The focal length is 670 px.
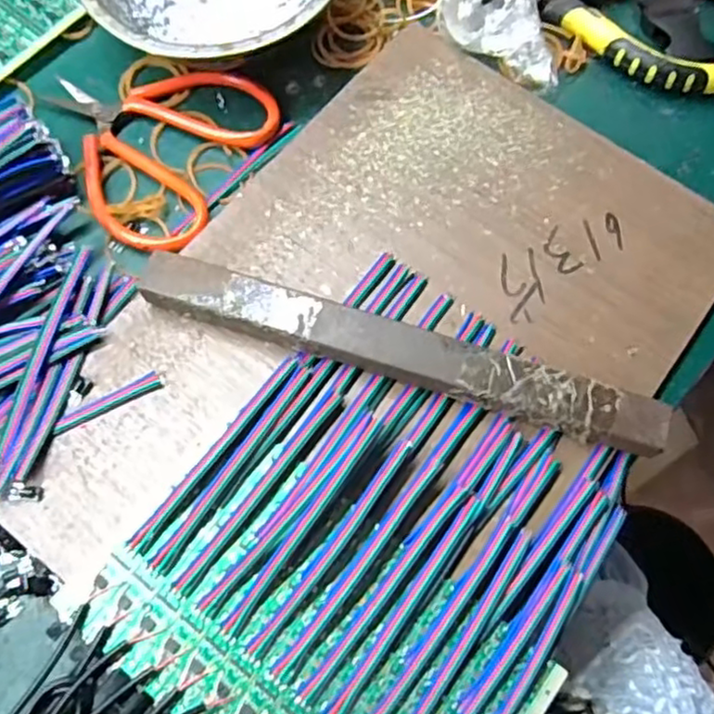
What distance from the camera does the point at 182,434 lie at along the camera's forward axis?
0.898 feet

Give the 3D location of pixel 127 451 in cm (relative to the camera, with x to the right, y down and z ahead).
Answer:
(-9.1, 3.8, 27.2)

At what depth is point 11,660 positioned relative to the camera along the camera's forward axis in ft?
0.84

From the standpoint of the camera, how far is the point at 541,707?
0.24m

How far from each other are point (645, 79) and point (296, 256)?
19.9cm

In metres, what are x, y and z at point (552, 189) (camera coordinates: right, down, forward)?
(0.092, -0.078, 0.312)

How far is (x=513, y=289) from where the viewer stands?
295mm

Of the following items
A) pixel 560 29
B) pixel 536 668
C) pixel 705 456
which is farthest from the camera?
pixel 705 456

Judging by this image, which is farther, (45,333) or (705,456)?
(705,456)

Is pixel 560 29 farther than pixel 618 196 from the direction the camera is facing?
Yes

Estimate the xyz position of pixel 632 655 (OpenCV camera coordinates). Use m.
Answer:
(0.162, 0.174, 0.384)

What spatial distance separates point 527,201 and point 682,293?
0.265 feet

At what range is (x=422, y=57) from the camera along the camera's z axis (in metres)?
0.34

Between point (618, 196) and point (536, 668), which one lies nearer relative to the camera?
point (536, 668)

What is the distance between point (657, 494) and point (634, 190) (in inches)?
29.98

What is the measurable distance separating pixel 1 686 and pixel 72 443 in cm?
9.2

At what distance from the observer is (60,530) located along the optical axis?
0.861ft

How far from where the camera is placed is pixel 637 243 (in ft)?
0.99

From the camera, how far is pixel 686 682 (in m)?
0.38

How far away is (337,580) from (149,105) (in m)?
0.24

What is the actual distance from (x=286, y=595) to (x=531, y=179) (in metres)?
0.21

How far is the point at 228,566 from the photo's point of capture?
0.838 ft

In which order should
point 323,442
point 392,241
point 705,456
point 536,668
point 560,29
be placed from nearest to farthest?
point 536,668 < point 323,442 < point 392,241 < point 560,29 < point 705,456
